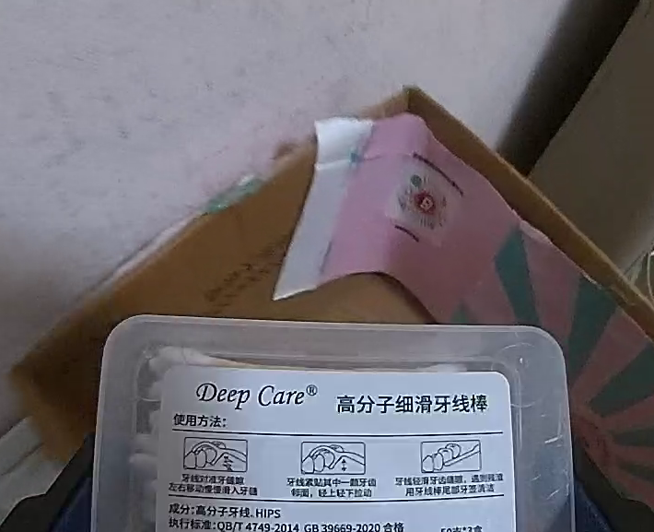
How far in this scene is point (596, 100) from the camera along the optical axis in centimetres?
31.9

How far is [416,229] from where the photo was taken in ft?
0.748

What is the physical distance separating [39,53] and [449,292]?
185 mm

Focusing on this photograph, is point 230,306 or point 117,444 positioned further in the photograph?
point 230,306

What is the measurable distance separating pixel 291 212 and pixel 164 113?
0.218 ft

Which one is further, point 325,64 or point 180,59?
point 325,64

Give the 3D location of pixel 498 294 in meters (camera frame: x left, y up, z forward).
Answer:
(-0.068, -0.011, 0.217)

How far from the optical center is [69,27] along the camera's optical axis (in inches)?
3.86

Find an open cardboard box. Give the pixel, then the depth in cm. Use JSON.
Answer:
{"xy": [230, 255], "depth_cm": 18.7}

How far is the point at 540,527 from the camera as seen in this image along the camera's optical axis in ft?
0.270

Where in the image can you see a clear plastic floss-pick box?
[334,473]

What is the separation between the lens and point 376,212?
0.224 m

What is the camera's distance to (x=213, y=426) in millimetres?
85

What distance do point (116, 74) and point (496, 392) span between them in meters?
0.103

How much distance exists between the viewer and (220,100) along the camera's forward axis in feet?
0.500

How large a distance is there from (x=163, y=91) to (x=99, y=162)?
0.024 metres

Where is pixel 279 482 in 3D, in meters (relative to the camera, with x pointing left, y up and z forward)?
(0.007, -0.033, 0.082)

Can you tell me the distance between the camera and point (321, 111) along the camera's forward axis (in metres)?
0.197

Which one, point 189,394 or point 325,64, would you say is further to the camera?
point 325,64
